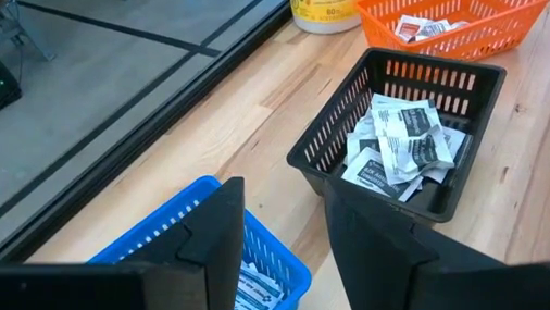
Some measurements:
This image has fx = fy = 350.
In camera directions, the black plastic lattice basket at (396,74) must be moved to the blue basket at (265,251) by 0.127m to the left, 0.129m down and 0.114m back.
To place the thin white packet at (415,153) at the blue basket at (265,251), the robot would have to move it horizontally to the left in the image.
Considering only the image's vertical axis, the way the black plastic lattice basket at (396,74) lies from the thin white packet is up.
